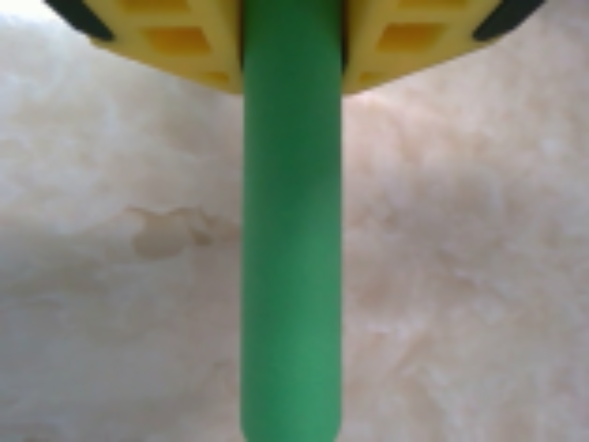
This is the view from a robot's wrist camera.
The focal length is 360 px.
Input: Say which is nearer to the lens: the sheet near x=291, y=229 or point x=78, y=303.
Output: the sheet near x=291, y=229
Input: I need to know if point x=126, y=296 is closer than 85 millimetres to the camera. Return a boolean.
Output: false
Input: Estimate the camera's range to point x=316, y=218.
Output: approximately 70 millimetres
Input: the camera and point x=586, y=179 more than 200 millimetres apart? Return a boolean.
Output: true
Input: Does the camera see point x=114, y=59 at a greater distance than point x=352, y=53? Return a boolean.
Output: true
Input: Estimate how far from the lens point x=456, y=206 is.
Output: approximately 287 millimetres
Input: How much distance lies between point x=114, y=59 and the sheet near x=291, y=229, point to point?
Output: approximately 165 millimetres
